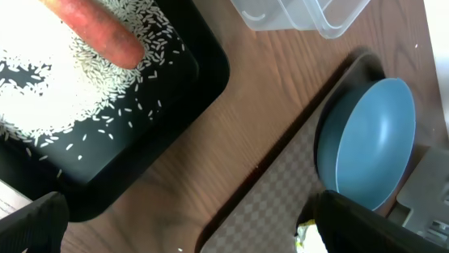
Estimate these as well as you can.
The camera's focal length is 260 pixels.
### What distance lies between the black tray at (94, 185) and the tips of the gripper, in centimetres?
Close to 16 centimetres.

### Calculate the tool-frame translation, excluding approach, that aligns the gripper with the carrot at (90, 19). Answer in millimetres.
To center the carrot at (90, 19) on the tool axis, the gripper moves 72 millimetres left and 49 millimetres up.

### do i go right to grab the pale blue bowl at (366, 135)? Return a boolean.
true

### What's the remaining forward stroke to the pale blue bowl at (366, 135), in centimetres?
Roughly 29 centimetres ahead of the tips.

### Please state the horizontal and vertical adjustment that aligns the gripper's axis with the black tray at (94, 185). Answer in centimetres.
Move the gripper 8 centimetres left and 9 centimetres down.

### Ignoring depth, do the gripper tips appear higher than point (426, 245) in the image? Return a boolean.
True.

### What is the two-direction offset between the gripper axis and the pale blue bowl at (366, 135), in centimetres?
You'd move 28 centimetres right and 15 centimetres down.

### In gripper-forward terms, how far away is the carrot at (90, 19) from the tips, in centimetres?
Roughly 13 centimetres.

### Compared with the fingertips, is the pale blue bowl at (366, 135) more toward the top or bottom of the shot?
The pale blue bowl at (366, 135) is nearer the top of the shot than the fingertips.

